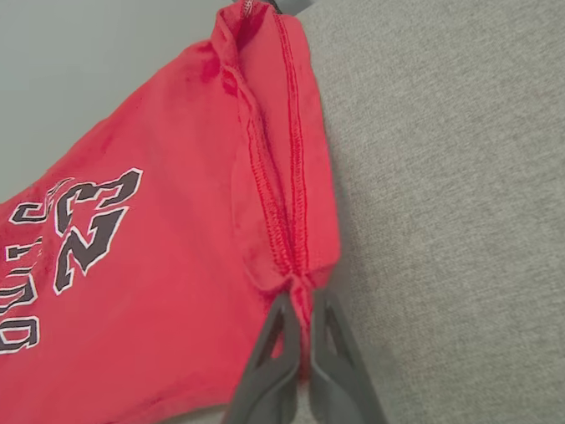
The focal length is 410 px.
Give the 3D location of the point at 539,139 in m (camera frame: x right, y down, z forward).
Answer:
(0.087, -0.025, 0.139)

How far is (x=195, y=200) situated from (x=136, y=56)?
489 millimetres

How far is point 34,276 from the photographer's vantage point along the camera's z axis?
282 mm

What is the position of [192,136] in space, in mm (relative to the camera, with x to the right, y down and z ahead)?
(-50, -41, 237)

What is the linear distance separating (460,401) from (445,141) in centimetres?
9.5

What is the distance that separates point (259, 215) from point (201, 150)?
76mm

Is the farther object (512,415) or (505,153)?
(505,153)

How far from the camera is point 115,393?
0.581ft

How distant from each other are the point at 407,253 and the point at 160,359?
0.113m

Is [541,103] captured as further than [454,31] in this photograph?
No

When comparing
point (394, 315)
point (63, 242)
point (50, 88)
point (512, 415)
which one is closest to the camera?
point (512, 415)

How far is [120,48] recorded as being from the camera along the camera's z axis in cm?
60.8

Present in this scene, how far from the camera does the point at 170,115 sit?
25.7cm

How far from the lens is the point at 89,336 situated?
8.14 inches

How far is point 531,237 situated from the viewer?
4.89 inches

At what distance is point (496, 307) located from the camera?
120mm

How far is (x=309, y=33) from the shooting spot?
0.265 meters

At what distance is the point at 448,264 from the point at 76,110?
68.6cm

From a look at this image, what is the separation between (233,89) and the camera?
241 millimetres

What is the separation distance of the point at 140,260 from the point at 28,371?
0.095 meters

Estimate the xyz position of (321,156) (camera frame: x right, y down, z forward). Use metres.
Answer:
(0.017, -0.023, 0.182)

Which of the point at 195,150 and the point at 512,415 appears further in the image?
the point at 195,150

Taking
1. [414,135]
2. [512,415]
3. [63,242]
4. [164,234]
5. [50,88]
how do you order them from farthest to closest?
[50,88] > [63,242] > [164,234] > [414,135] > [512,415]
